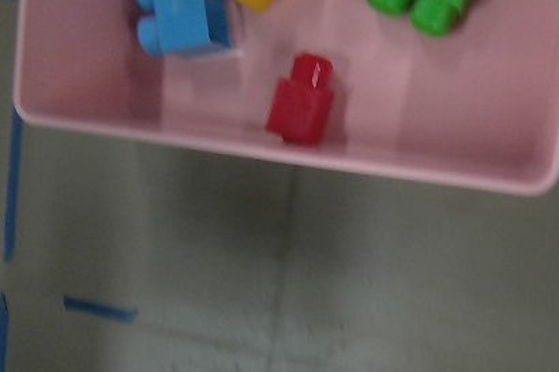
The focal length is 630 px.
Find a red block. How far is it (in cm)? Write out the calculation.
Location: (303, 98)
Edge pixels: (277, 91), (331, 107)
Size in pixels = sqrt((331 - 277)^2 + (107 - 91)^2) = 56 px
Real size: about 3.7 cm
Depth = focal length * real size / size in pixels = 630 * 3.7 / 56 = 41.6 cm
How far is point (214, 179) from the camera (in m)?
0.472
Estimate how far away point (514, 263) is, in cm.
43.2
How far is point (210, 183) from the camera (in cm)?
47.3
